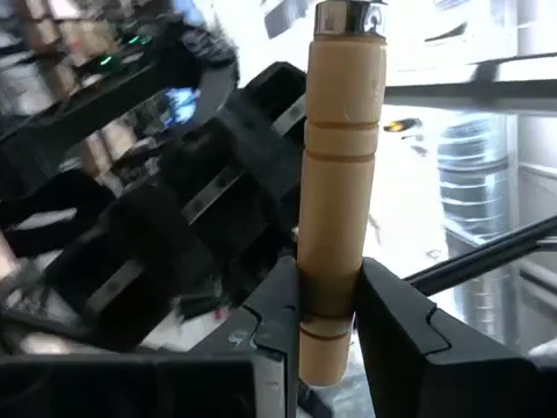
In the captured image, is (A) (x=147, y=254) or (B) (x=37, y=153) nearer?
(A) (x=147, y=254)

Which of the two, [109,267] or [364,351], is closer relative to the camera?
[364,351]

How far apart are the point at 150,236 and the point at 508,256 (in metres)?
0.561

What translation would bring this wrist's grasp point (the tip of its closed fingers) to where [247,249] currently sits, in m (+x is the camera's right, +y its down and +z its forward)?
(-0.032, 0.005, 0.128)

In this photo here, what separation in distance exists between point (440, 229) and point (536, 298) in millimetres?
704

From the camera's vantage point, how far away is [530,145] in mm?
2020

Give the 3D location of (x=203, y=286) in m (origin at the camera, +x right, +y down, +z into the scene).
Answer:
(-0.041, 0.043, 0.208)

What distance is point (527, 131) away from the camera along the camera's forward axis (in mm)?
2019

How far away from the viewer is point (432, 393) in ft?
0.174

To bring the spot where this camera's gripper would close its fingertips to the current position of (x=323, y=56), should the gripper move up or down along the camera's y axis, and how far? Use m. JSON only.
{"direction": "up", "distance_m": 0.051}

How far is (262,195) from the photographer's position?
0.216m

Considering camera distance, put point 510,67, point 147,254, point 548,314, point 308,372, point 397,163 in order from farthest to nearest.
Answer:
point 397,163
point 548,314
point 510,67
point 147,254
point 308,372

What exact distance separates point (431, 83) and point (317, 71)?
1969mm

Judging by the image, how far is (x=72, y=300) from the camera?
202 mm

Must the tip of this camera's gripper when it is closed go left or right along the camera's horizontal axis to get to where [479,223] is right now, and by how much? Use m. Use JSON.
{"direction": "right", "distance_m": 1.232}

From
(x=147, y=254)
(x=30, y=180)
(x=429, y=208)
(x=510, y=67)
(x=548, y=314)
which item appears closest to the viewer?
(x=147, y=254)

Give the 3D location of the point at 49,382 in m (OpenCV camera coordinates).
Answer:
(-0.022, 0.017, 0.036)

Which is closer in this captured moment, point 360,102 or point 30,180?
point 360,102

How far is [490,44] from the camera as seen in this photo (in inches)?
70.29

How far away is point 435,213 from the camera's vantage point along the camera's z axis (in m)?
2.616

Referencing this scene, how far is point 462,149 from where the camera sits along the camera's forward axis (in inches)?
87.12

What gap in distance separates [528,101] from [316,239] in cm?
140.5

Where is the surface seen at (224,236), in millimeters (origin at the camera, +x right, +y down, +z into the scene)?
(-32, 16, 225)

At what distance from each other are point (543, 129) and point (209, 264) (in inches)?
89.50

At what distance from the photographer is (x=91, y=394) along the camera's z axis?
0.036m

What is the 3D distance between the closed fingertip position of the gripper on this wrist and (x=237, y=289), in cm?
13.7

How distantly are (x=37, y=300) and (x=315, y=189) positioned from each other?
623mm
